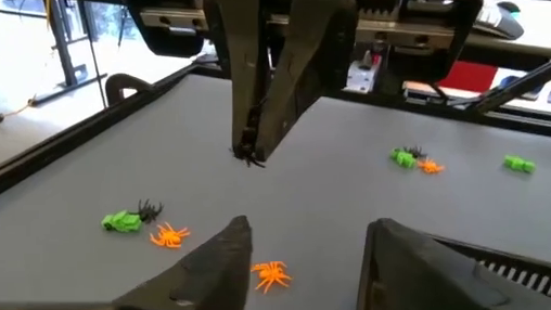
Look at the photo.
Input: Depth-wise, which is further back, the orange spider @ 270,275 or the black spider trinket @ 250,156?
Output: The orange spider
